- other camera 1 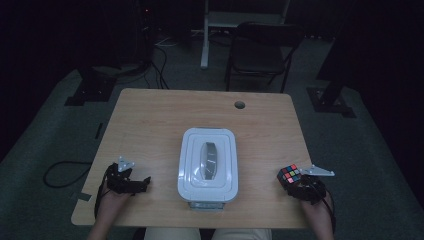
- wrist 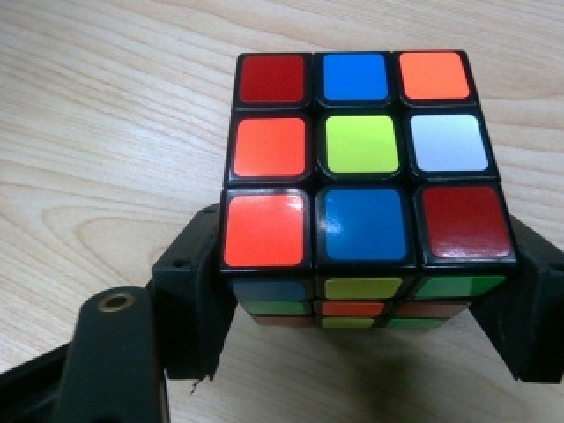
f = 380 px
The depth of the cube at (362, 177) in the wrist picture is 6.9 cm.
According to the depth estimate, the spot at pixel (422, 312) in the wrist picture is 8.4 cm from the camera.
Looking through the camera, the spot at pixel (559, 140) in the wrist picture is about 14.0 cm away.
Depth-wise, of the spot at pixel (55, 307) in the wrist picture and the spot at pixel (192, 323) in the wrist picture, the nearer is the spot at pixel (192, 323) in the wrist picture.
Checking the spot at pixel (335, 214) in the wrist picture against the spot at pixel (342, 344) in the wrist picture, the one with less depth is the spot at pixel (335, 214) in the wrist picture.
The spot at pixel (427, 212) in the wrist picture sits 6.5 cm from the camera.
